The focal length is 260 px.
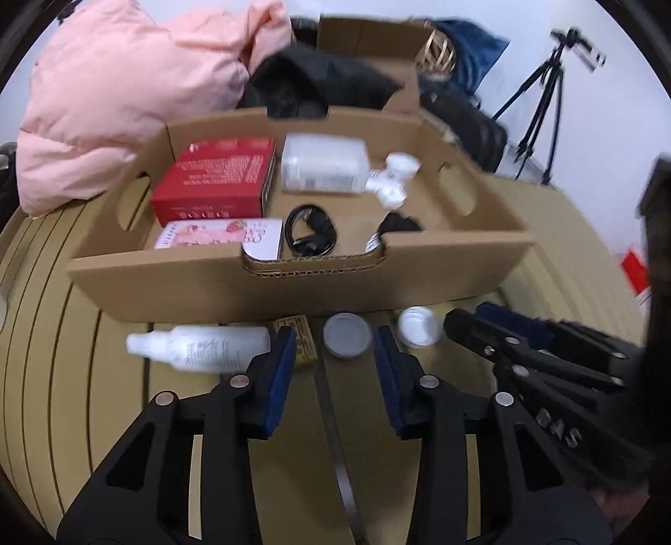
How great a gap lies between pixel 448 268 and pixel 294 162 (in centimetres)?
15.6

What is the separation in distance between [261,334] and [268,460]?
0.074 m

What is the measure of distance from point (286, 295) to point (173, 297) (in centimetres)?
6.4

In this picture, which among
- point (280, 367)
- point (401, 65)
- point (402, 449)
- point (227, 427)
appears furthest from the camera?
point (401, 65)

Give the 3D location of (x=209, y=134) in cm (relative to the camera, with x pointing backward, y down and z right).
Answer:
(-23.1, -14.4, -13.4)

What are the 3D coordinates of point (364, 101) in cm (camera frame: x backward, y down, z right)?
(-27.2, -20.6, 3.9)

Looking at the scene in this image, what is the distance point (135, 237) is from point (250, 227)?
10.6cm

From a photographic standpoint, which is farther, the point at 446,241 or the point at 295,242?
the point at 295,242

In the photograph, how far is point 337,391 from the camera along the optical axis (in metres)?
0.141

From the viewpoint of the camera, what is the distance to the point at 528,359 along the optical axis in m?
0.082

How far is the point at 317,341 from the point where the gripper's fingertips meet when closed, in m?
0.032

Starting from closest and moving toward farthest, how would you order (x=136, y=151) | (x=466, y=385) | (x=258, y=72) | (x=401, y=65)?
(x=466, y=385) → (x=136, y=151) → (x=258, y=72) → (x=401, y=65)

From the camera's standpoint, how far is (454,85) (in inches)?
21.23

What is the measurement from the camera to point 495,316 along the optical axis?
0.141 m

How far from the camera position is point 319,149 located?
0.746ft

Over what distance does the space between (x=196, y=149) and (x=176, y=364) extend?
210mm

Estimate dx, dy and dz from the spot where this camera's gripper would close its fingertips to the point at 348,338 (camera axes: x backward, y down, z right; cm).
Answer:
(-2.2, 0.8, 1.0)

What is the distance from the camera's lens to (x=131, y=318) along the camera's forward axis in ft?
0.450

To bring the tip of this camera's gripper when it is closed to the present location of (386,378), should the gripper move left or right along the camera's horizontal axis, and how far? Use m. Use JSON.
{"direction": "right", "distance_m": 0.020}

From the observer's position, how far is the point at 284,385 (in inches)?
3.53

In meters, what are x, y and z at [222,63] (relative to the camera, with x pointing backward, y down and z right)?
(-0.213, -0.240, -0.130)

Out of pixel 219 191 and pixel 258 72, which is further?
pixel 258 72

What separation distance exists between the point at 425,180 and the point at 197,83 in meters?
0.285

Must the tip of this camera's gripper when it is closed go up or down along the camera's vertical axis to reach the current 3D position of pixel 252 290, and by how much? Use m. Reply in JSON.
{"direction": "up", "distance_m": 0.022}

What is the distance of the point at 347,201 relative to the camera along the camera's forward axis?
24.5 cm

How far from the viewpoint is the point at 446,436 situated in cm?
5.2
